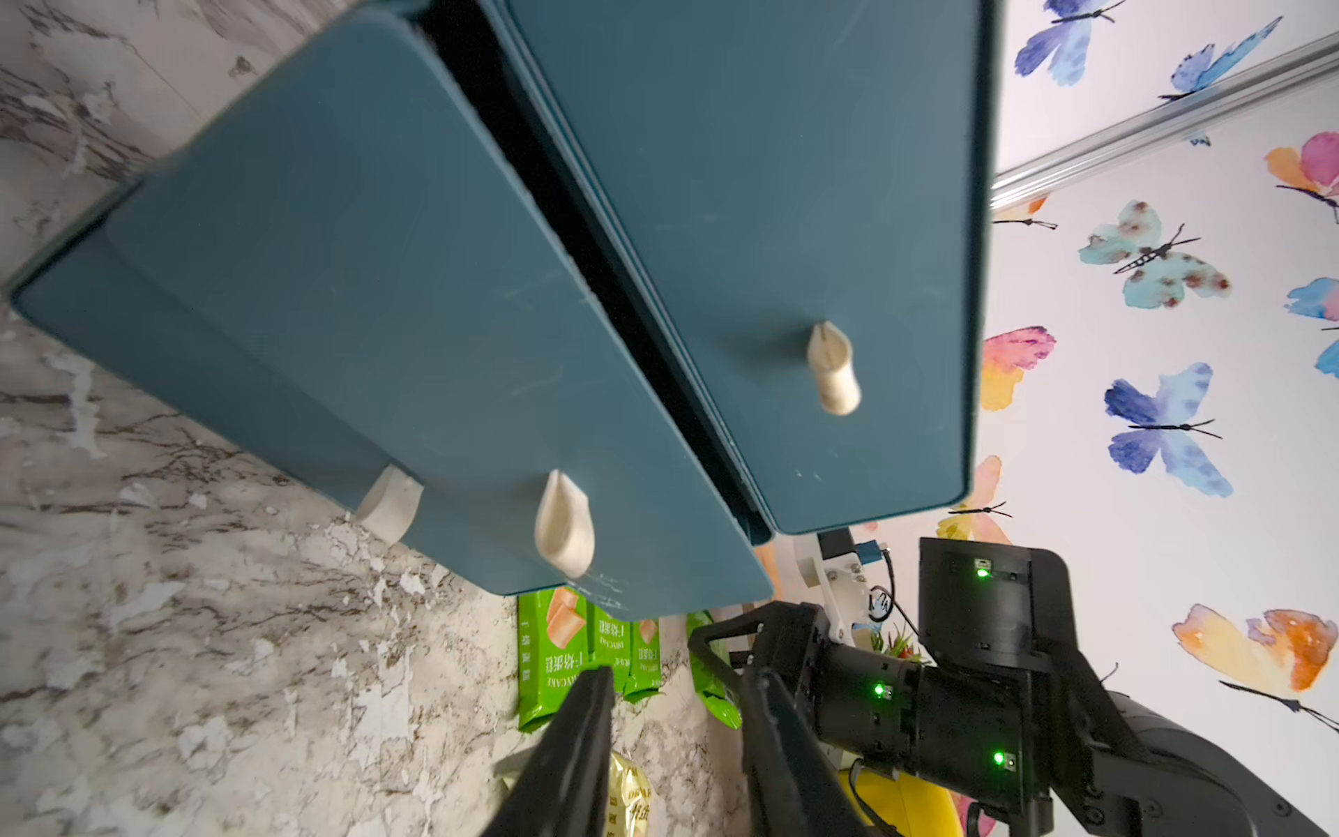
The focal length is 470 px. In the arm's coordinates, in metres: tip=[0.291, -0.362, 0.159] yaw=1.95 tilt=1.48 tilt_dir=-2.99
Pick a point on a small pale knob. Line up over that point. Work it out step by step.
Small pale knob: pixel (830, 344)
Spot straight below the gripper: (209, 778)
Gap right in the image ≈ -0.024 m (as if seen from straight overhead; perspective puts the point's pixel right of the landing spot)
Gap up in the image ≈ 0.056 m
Image right, in the arm's axes = (cos(yaw), sin(yaw)) = (cos(1.95), sin(1.95)) = (-0.370, 0.929)
Image up, in the arm's axes = (-sin(yaw), cos(yaw)) = (-0.929, -0.370)
Move = gap right * image right + gap up * image up = -0.024 * (-0.370, 0.929) + 0.056 * (-0.929, -0.370) = (-0.043, -0.043) m
New position = tip + move = (0.291, -0.362) + (-0.043, -0.043) = (0.248, -0.405) m
Length of the move = sqrt((-0.043)^2 + (-0.043)^2) = 0.061 m
Lined up already (within 0.02 m)? 0.061 >= 0.02, so no
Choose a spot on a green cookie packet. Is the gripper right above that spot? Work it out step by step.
Green cookie packet: pixel (551, 612)
Spot straight below the gripper: (209, 778)
Gap right in the image ≈ 0.107 m
Gap up in the image ≈ 0.096 m
Image right, in the arm's axes = (cos(yaw), sin(yaw)) = (cos(1.95), sin(1.95)) = (-0.370, 0.929)
Image up, in the arm's axes = (-sin(yaw), cos(yaw)) = (-0.929, -0.370)
Move = gap right * image right + gap up * image up = 0.107 * (-0.370, 0.929) + 0.096 * (-0.929, -0.370) = (-0.129, 0.064) m
New position = tip + move = (0.291, -0.362) + (-0.129, 0.064) = (0.162, -0.298) m
Length of the move = sqrt((-0.129)^2 + 0.064^2) = 0.144 m
Lined up (within 0.02 m)? 0.144 >= 0.02, so no
